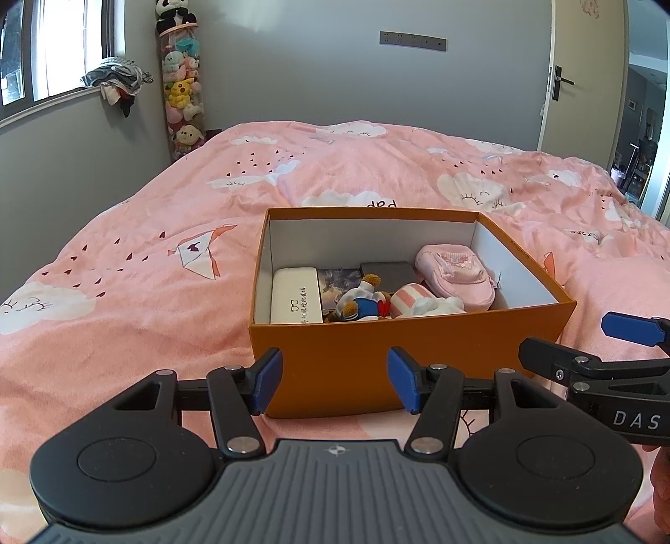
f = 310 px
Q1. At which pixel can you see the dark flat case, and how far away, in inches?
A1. x=387, y=272, 15.3 in

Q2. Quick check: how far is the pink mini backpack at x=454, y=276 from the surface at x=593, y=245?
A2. Roughly 13.7 in in a straight line.

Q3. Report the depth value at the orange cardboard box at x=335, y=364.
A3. Its depth is about 8.3 in.

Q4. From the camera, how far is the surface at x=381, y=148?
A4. I'd estimate 23.1 in.

